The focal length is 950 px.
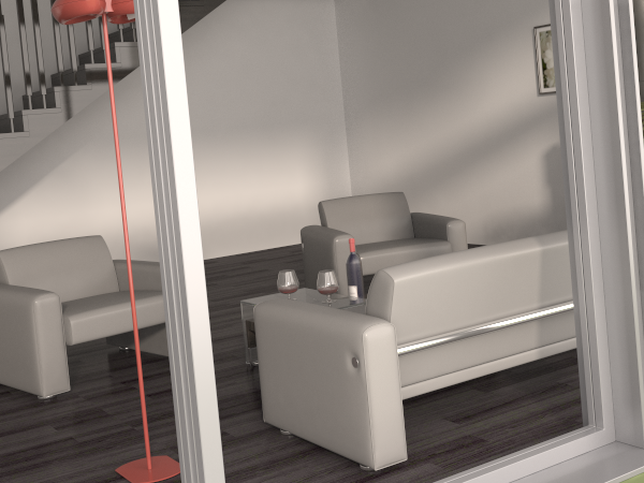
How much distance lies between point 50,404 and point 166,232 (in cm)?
266

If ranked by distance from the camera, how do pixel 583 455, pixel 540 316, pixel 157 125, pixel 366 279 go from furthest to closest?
pixel 366 279
pixel 540 316
pixel 583 455
pixel 157 125

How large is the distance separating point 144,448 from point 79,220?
18.0 feet

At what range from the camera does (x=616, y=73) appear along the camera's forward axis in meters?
3.15

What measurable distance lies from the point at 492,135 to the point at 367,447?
5.63 m

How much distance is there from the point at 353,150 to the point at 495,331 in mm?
6995

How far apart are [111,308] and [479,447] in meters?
2.23

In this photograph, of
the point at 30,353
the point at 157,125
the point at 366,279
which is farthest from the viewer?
the point at 366,279

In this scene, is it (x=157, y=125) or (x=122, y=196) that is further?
(x=122, y=196)

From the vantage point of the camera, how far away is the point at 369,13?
991 cm

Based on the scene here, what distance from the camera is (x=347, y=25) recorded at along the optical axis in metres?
10.3

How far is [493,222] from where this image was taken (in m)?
8.73

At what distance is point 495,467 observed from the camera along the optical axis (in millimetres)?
3145

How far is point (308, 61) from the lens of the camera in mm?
10329

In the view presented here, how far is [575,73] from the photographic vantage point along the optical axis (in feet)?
10.6

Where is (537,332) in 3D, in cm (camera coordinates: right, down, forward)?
(88, 37, 389)

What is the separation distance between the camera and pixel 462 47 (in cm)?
873

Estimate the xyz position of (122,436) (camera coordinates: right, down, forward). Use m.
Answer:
(-0.84, 0.82, 4.19)

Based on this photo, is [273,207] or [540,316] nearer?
[540,316]

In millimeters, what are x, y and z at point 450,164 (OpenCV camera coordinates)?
(1243, -742, 9136)

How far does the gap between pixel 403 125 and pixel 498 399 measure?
5885 mm

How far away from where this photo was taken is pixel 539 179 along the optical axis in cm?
813

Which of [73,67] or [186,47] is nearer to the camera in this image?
[73,67]
